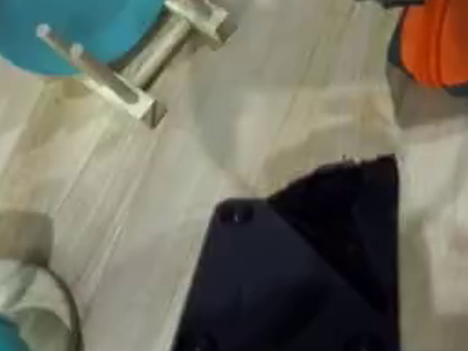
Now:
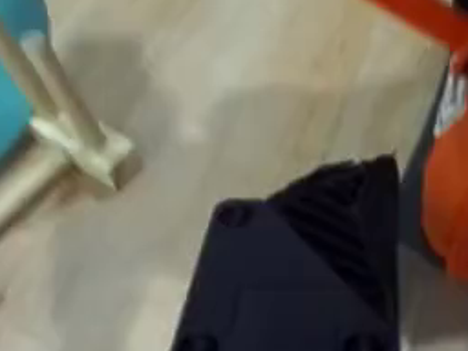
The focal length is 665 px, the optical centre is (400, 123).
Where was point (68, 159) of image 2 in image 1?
[190, 25]
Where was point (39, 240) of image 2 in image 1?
[181, 74]
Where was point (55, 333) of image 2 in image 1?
[197, 127]
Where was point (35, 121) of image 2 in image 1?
[168, 2]
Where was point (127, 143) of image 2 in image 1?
[224, 12]
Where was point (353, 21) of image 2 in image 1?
out of view
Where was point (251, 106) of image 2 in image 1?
out of view
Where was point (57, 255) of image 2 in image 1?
[192, 83]
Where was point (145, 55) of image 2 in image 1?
out of view
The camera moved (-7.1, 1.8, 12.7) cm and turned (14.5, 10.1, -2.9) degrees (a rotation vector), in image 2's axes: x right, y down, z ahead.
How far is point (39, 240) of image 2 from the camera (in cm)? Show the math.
Same point in image 1: (181, 74)
Lens distortion: small
Without the rotation = (181, 74) rotated by (-14.5, -10.1, 2.9) degrees = (36, 232)
Parallax in y = 232 - 240 = -8 px, too small to triangulate
Estimated depth ~ 24.8 cm
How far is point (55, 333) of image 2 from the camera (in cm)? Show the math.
Same point in image 1: (197, 127)
Lens distortion: small
Without the rotation = (197, 127) rotated by (-14.5, -10.1, 2.9) degrees = (45, 292)
Parallax in y = 292 - 333 = -41 px
Pixels from centre = 292 - 123 = 169 px
Depth = (focal length * move down - pixels from centre * move ahead) / parallax = (665 * 1.8 - 169 * 12.7) / (-41) = (1197 - 2146.3) / (-41) = -949.3 / (-41) = 23.2 cm
